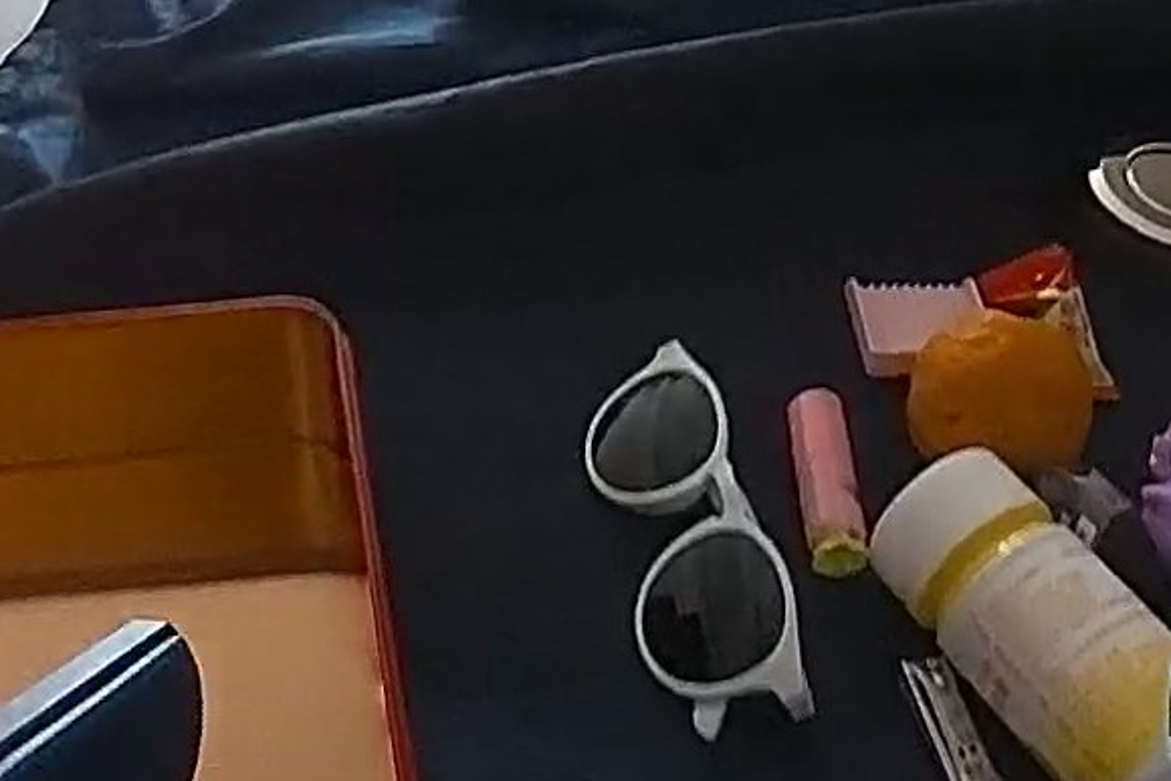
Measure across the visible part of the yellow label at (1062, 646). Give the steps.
Physical span ~ 4.3 cm
Opposite edges: (994, 710), (1126, 588)
Span in pixels = sqrt((1126 - 994)**2 + (710 - 588)**2) = 180 px
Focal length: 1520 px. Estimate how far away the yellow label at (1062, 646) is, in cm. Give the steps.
Distance from the camera = focal length * physical span / span in pixels = 1520 * 4.3 / 180 = 36.3 cm
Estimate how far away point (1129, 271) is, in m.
0.51
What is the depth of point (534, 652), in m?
0.38
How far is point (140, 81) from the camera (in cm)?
54.2
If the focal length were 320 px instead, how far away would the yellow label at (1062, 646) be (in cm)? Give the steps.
Distance from the camera = focal length * physical span / span in pixels = 320 * 4.3 / 180 = 7.6 cm
